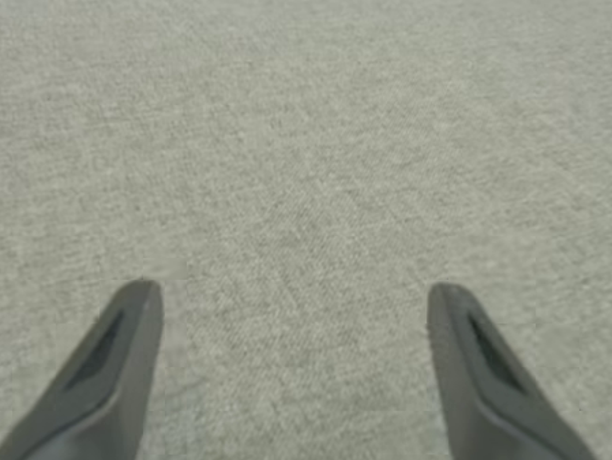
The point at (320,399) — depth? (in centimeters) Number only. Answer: 11.9
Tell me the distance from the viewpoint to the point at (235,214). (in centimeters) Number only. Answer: 15.4
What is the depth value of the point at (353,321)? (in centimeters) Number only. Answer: 13.3
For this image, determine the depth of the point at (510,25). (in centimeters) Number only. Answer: 26.0
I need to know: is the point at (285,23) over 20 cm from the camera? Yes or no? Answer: yes
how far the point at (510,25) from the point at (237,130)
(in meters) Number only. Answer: 0.134
